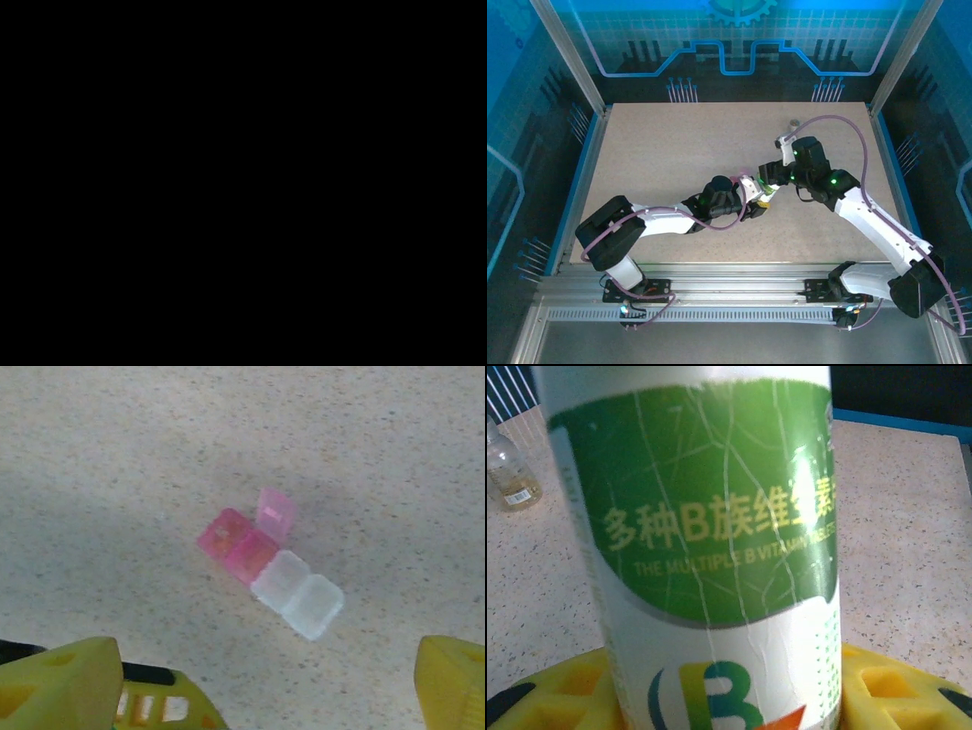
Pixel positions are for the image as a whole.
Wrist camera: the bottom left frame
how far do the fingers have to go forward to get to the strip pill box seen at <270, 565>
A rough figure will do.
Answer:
188 mm.
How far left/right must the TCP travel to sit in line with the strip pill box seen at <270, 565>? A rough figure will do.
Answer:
Right: 5 mm.
